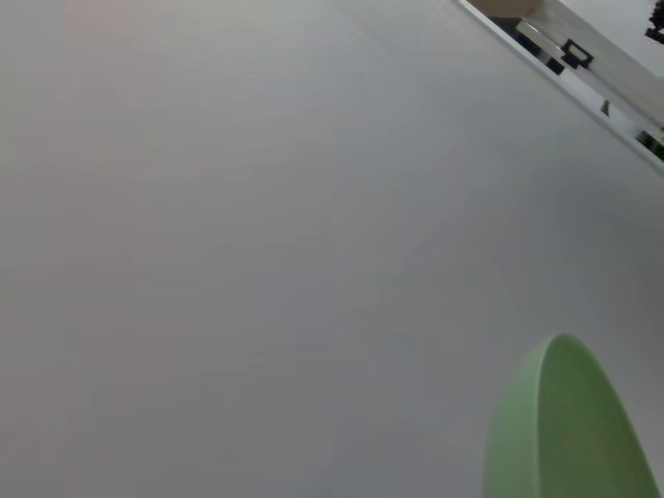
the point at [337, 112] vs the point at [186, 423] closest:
The point at [186, 423].
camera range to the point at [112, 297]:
0.498 m.
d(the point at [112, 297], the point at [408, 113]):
0.456 m.
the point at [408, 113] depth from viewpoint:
0.799 m.
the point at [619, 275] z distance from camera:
0.793 m.
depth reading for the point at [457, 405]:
0.575 m.
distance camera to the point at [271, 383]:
0.509 m.
